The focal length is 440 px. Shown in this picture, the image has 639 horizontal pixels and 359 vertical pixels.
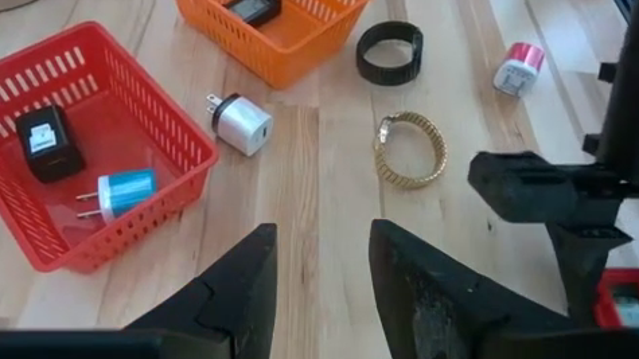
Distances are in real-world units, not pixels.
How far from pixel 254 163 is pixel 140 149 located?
0.275 ft

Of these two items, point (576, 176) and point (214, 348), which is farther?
point (576, 176)

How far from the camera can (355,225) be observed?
0.303m

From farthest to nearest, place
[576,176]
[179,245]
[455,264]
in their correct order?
[179,245] → [576,176] → [455,264]

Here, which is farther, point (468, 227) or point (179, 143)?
point (468, 227)

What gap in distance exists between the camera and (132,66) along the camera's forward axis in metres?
0.278

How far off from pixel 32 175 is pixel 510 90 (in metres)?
0.380

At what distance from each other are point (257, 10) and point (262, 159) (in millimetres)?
151

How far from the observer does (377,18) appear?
417 millimetres

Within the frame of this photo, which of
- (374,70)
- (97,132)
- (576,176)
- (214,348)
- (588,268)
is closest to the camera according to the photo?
(214,348)

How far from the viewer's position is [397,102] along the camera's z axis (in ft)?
1.199

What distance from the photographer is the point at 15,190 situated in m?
0.256

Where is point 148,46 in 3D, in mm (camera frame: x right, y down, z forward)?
(-148, -115, 364)

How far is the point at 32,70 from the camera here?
280 millimetres

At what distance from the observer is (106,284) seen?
0.260 meters

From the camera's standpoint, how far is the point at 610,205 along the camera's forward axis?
22.7 centimetres

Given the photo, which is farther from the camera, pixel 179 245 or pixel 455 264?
pixel 179 245

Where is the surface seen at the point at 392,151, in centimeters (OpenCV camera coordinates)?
(5.5, -2.2, 34.0)

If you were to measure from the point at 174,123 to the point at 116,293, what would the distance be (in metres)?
0.111

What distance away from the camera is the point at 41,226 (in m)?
0.246

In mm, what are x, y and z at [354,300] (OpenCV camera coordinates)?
(21, 75, 277)

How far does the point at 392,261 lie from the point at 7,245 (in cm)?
27.5

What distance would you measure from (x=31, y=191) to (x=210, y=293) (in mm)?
274
